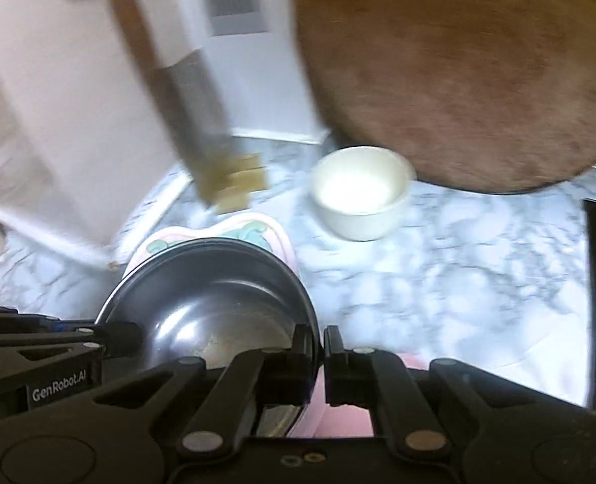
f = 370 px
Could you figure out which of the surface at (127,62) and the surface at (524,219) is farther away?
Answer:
surface at (524,219)
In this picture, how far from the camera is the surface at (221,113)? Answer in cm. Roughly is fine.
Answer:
47
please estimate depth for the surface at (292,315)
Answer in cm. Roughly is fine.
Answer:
18
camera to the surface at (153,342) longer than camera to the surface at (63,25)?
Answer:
no
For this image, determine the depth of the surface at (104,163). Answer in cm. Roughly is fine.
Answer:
35
